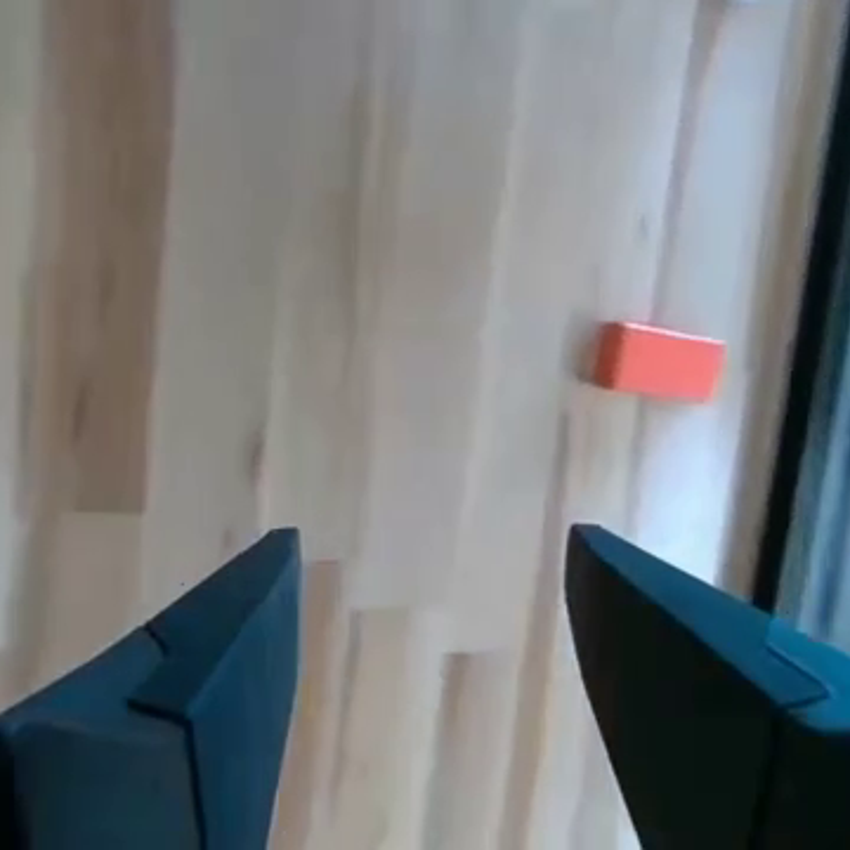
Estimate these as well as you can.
(1) The orange block located at (x=662, y=364) would end up on which side, right or left, if the picture were turned through 180°?
[A] right
[B] left
Solution: [B]
(2) Would a person facing the camera need to reach to their left to get the orange block located at (x=662, y=364)?
[A] yes
[B] no
Solution: [A]
